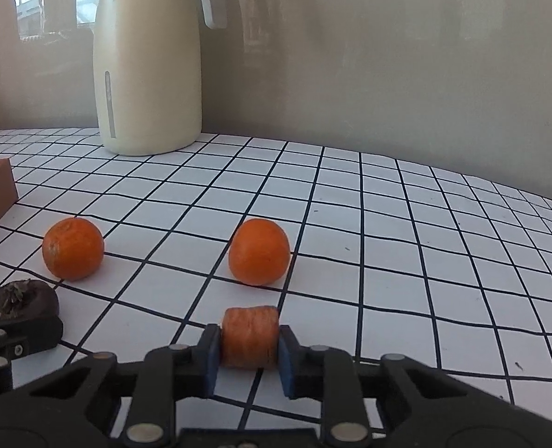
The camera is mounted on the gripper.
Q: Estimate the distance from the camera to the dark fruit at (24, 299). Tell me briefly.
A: The dark fruit at (24, 299) is at a depth of 15cm.
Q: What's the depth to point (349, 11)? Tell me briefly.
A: From the viewpoint of this photo, point (349, 11) is 38cm away.
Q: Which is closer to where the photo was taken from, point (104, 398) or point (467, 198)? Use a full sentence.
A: Between point (104, 398) and point (467, 198), the one that comes first in depth is point (104, 398).
